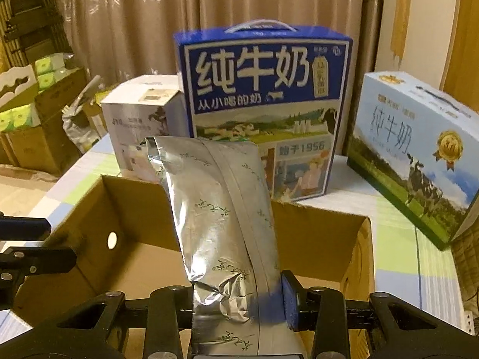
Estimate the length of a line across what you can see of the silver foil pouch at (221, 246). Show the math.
Real span: about 4.3 cm
Edges: (182, 255), (275, 234)
Span in pixels = sqrt((275 - 182)^2 + (255 - 234)^2) = 95 px
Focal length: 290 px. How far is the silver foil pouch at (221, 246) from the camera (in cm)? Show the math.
Depth = focal length * real span / span in pixels = 290 * 4.3 / 95 = 13.1 cm
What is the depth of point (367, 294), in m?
0.22
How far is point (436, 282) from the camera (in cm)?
35.7
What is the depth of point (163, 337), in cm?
6.6
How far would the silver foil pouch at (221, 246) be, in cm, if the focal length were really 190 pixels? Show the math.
Depth = focal length * real span / span in pixels = 190 * 4.3 / 95 = 8.6 cm
